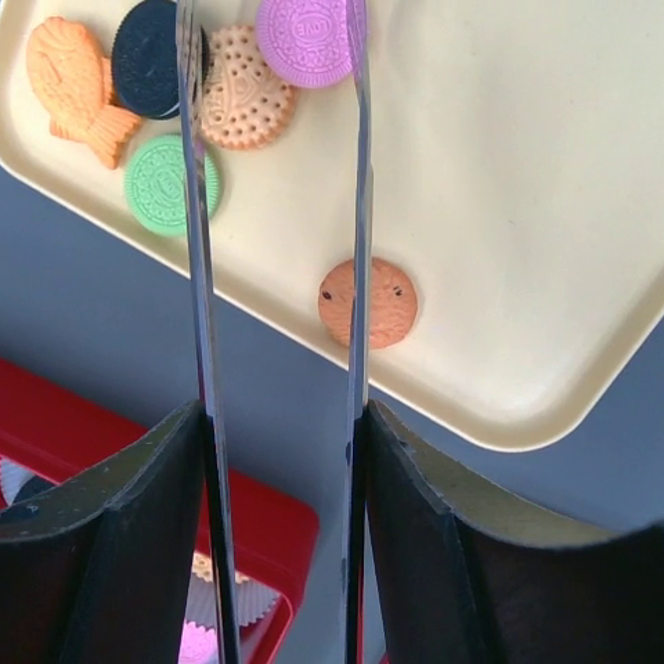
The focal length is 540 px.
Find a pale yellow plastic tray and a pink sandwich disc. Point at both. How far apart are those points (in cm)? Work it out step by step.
Pale yellow plastic tray: pixel (556, 139), depth ≈ 21.8 cm
Pink sandwich disc: pixel (302, 33), depth ≈ 21.1 cm
Offset across the image ≈ 11.0 cm
Depth offset = 21.8 − 21.1 = 0.7 cm
Straight-line distance = √(offset across the image² + depth offset²) = √(11.0² + 0.7²) = 11.0 cm
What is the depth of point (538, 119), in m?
0.217
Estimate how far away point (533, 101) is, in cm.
21.6
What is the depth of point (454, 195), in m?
0.229
